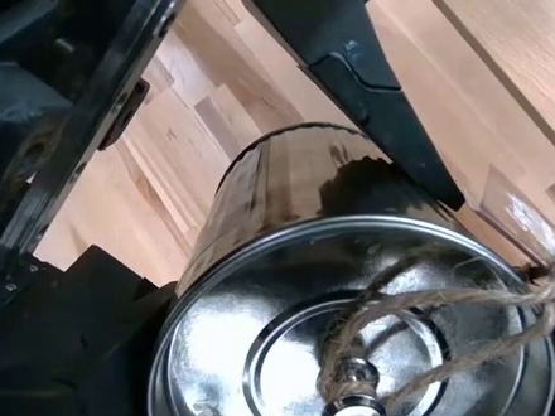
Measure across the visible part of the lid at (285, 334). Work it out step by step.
Physical size ≈ 6.4 cm
Edges: (163, 334), (505, 334)
Size in pixels = 505 − 163 = 342 px
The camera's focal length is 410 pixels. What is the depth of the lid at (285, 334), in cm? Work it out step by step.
Depth = focal length × physical size ÷ size in pixels = 410 × 6.4 ÷ 342 = 7.7 cm
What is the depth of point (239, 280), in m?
0.07
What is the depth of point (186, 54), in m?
0.48
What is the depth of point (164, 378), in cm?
7.8
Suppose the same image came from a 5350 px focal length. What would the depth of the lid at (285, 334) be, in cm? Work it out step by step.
Depth = focal length × physical size ÷ size in pixels = 5350 × 6.4 ÷ 342 = 100.1 cm
